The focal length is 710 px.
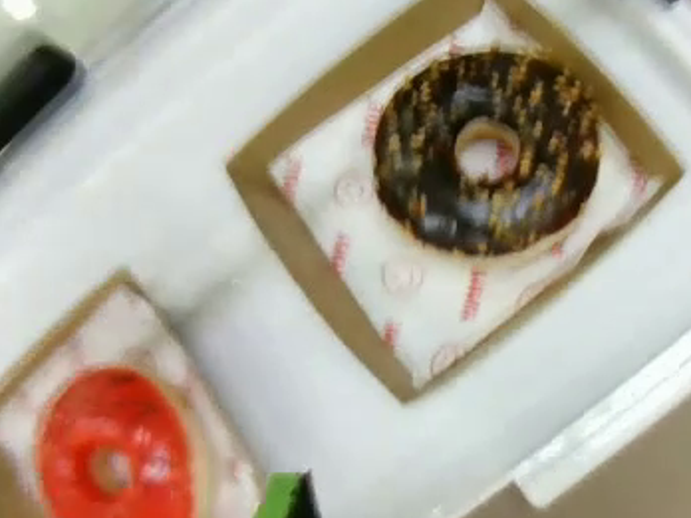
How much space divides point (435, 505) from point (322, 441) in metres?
0.056

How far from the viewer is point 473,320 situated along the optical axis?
0.291 metres

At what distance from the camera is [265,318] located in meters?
0.324

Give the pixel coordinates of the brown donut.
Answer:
(487, 153)

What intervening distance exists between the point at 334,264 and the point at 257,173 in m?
0.053

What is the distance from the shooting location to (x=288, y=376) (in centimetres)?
31.5

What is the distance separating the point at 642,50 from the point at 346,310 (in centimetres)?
17.0

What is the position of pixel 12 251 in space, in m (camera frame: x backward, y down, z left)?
(-0.381, -0.006, 0.190)

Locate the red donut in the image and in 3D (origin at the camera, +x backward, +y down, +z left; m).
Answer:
(112, 465), at (-0.308, 0.092, 0.109)

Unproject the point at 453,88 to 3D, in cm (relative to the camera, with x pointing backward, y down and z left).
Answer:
(-27.9, -6.9, -4.2)

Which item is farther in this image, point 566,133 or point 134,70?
point 134,70

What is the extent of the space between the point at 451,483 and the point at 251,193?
0.492 feet

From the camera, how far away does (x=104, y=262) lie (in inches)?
14.08

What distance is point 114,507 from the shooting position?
0.971 feet

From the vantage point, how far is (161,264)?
346mm

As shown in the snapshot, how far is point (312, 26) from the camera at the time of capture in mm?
344

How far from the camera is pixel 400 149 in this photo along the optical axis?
279 millimetres

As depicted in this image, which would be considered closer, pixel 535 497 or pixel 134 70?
pixel 535 497
